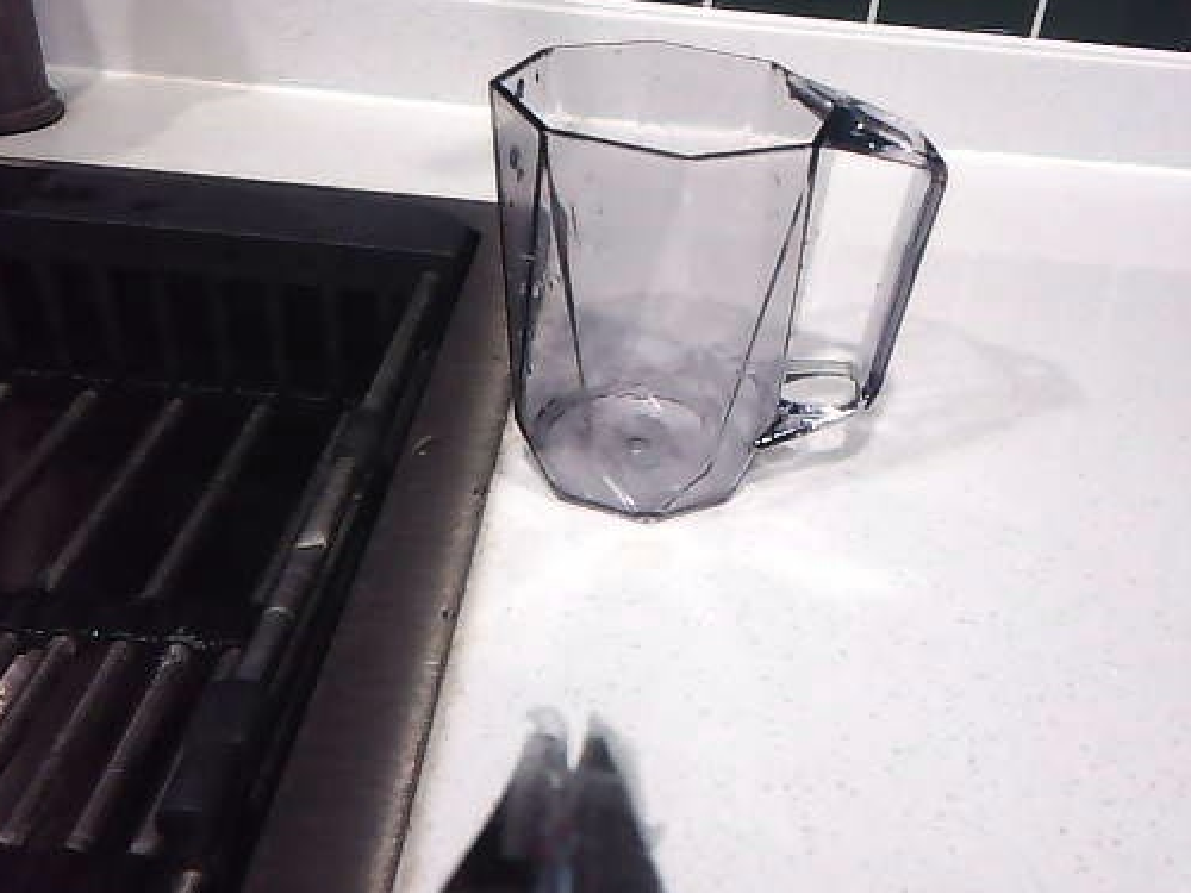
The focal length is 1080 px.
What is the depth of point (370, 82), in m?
0.510
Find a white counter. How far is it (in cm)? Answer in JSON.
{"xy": [1089, 556], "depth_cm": 27.9}
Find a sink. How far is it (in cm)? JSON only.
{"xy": [387, 556], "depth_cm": 24.7}
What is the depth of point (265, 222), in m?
0.385
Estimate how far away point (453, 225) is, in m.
0.397
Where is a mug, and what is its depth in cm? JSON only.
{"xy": [675, 282], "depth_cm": 23.4}
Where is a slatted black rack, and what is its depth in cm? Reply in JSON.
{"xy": [113, 510], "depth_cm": 35.8}
